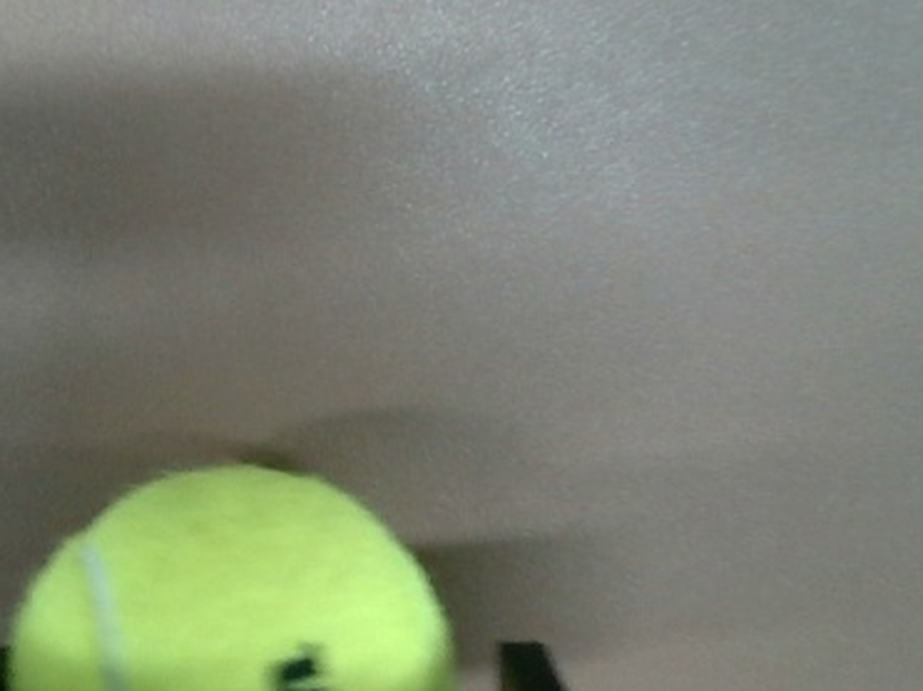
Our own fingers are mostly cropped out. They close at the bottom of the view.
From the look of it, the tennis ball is twelve centimetres from the camera.
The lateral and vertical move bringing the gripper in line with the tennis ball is zero centimetres to the left and two centimetres up.
